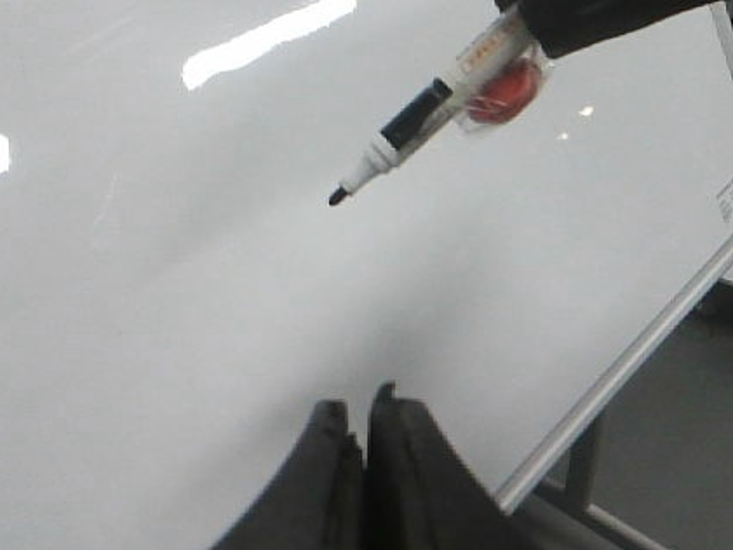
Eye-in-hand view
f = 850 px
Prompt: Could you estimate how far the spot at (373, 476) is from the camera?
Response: approx. 114 millimetres

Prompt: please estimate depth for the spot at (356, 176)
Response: approx. 304 millimetres

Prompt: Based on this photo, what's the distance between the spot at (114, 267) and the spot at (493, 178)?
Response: approx. 249 millimetres

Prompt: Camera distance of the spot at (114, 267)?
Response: approx. 378 millimetres

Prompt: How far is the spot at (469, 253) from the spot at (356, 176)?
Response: approx. 220 millimetres

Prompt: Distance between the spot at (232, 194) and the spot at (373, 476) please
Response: approx. 317 millimetres

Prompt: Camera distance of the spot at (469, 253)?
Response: approx. 513 millimetres

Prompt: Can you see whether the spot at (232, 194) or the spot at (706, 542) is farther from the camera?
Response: the spot at (706, 542)

